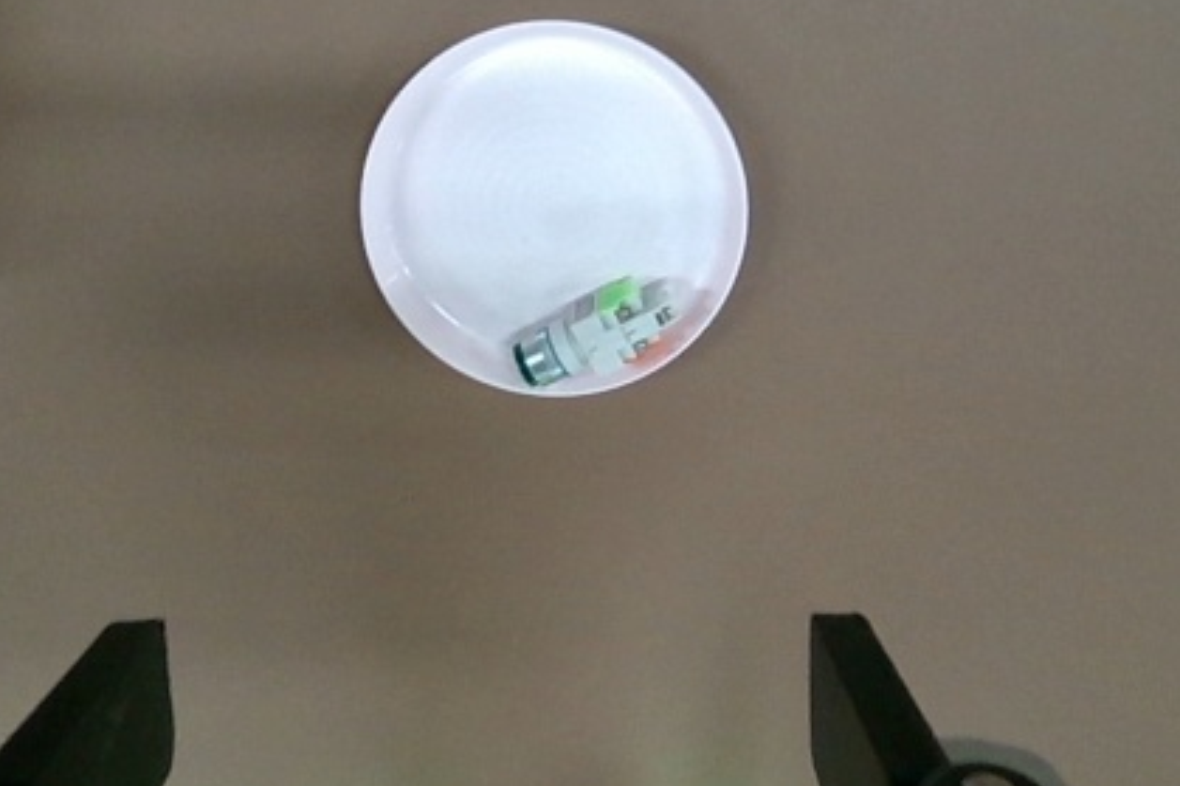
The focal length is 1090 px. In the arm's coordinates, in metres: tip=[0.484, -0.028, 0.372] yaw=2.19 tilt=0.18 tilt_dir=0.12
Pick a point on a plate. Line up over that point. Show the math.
Plate: at (550, 167)
Spot straight below the gripper: (597, 155)
Error right in the image ≈ -0.023 m
Error up in the image ≈ -0.006 m
Image right, in the arm's axes = (cos(yaw), sin(yaw)) = (cos(2.19), sin(2.19)) = (-0.580, 0.814)
Image up, in the arm's axes = (-sin(yaw), cos(yaw)) = (-0.814, -0.580)
Move = error right × image right + error up × image up = -0.023 × (-0.580, 0.814) + (-0.006) × (-0.814, -0.580) = (0.018, -0.015) m
Target = tip + move = (0.484, -0.028) + (0.018, -0.015) = (0.502, -0.043) m
Distance to move = √(0.018² + (-0.015)²) = 0.023 m
Already lined up (within 0.02 m)? 0.023 ≥ 0.02, so no
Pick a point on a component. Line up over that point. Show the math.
Component: at (592, 336)
Spot straight below the gripper: (597, 155)
Error right in the image ≈ -0.001 m
Error up in the image ≈ -0.083 m
Image right, in the arm's axes = (cos(yaw), sin(yaw)) = (cos(2.19), sin(2.19)) = (-0.580, 0.814)
Image up, in the arm's axes = (-sin(yaw), cos(yaw)) = (-0.814, -0.580)
Move = error right × image right + error up × image up = -0.001 × (-0.580, 0.814) + (-0.083) × (-0.814, -0.580) = (0.068, 0.047) m
Target = tip + move = (0.484, -0.028) + (0.068, 0.047) = (0.552, 0.019) m
Distance to move = √(0.068² + 0.047²) = 0.083 m
Already lined up (within 0.02 m)? 0.083 ≥ 0.02, so no
